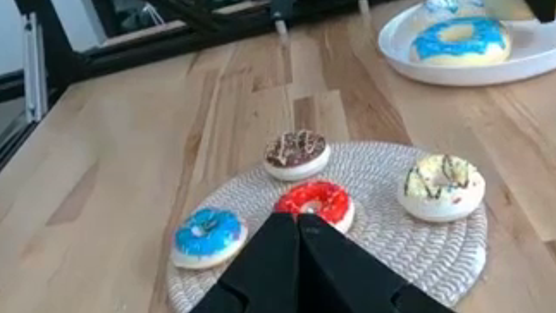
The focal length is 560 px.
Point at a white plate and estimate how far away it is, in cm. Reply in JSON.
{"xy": [553, 43], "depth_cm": 46.8}
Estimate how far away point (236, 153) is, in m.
0.47
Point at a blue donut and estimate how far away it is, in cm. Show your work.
Location: (431, 45)
Endpoints: (415, 40), (502, 33)
Apparent span = sqrt((502 - 415)**2 + (40 - 33)**2) = 87 px
Actual span ~ 7.0 cm
Depth = focal length * actual span / apparent span = 560 * 7.0 / 87 = 45.1 cm
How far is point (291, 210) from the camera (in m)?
0.33
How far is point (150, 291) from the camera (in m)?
0.34
